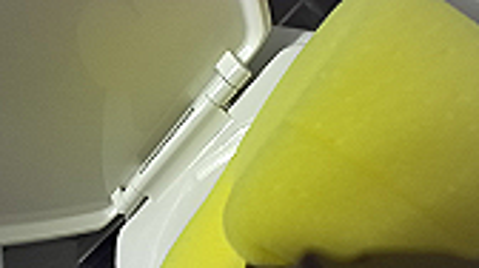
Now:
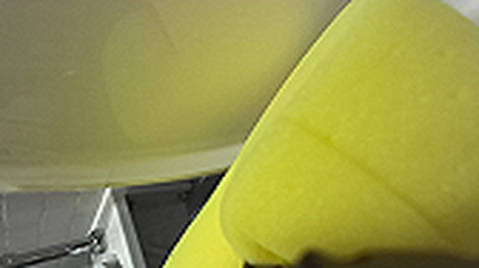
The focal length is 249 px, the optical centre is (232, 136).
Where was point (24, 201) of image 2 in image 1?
out of view
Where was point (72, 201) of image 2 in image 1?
out of view
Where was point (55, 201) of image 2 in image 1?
out of view
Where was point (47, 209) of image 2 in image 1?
out of view
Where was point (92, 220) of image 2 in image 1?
out of view
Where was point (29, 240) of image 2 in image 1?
out of view
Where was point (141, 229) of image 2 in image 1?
out of view
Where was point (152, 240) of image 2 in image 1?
out of view
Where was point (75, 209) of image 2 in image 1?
out of view
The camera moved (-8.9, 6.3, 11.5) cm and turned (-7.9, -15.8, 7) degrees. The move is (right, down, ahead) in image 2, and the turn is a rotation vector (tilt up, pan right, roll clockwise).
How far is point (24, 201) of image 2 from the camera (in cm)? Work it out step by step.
Match in image 1: out of view, so can't triangulate
Depth ≈ 59.4 cm
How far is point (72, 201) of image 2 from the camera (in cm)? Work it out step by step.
Match in image 1: out of view, so can't triangulate
Depth ≈ 67.9 cm
